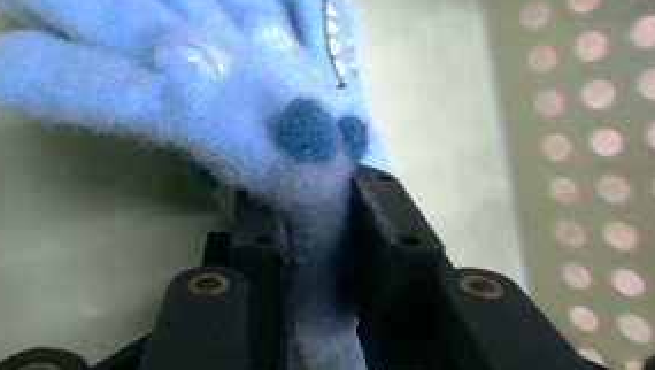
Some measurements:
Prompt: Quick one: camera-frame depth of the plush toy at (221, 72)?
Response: 8.4 cm

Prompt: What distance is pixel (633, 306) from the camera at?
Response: 16.8 cm

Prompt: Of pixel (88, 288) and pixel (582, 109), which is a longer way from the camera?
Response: pixel (582, 109)

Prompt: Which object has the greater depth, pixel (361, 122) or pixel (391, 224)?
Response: pixel (361, 122)

